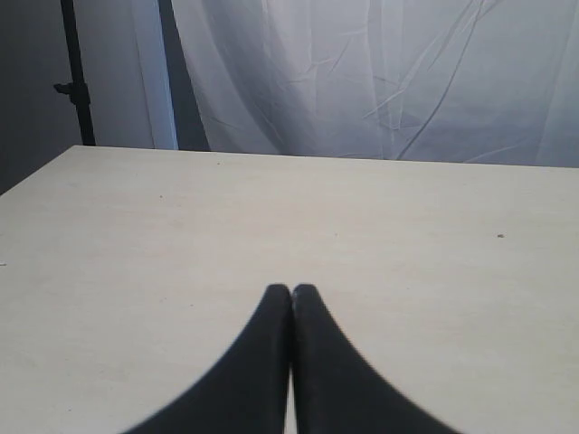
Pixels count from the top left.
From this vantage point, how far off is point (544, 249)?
474 millimeters
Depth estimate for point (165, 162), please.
679 millimeters
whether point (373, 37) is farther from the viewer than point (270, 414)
yep
